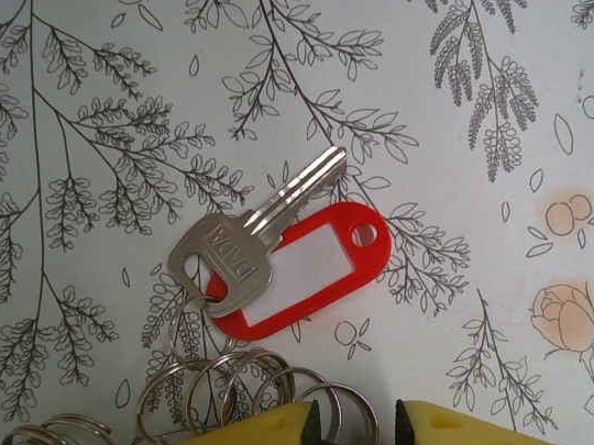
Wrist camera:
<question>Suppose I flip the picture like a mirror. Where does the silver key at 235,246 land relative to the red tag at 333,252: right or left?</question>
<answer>Right</answer>
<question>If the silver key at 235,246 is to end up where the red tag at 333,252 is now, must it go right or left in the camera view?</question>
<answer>Right</answer>
